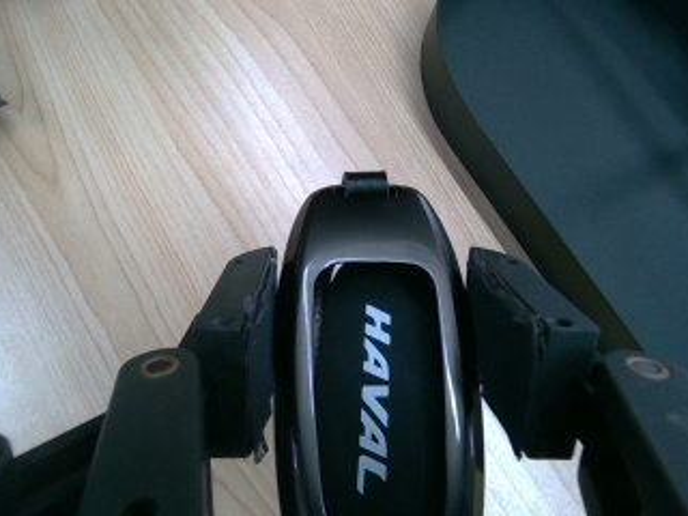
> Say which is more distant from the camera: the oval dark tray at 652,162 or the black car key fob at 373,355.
The oval dark tray
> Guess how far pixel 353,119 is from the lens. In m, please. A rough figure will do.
0.22m
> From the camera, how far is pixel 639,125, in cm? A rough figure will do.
24cm
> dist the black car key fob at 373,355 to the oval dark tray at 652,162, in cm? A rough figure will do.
22cm
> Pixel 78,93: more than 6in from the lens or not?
Yes
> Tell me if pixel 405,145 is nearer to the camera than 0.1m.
No
